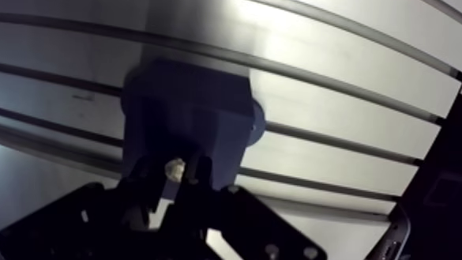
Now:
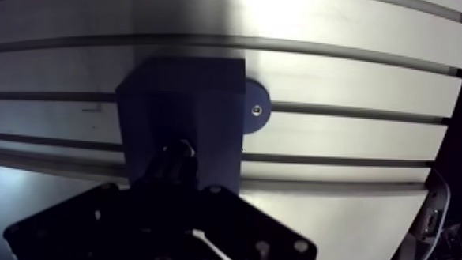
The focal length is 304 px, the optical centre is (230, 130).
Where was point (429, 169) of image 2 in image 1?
[394, 203]
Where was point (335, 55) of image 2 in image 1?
[329, 87]
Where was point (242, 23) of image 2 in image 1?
[250, 42]
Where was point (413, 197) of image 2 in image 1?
[376, 228]
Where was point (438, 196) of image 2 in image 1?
[399, 229]
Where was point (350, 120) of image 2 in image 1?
[331, 149]
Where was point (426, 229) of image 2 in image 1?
[383, 258]
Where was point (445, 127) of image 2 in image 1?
[417, 168]
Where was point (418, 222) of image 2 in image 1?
[376, 251]
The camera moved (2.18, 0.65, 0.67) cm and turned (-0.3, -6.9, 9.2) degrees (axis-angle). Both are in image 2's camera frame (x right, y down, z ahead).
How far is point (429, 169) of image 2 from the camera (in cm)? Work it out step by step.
In image 1: (394, 203)
Lens distortion: too large to triangulate
Depth ≈ 26.6 cm
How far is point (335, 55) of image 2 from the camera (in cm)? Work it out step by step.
In image 1: (329, 87)
Lens distortion: too large to triangulate
Depth ≈ 22.3 cm
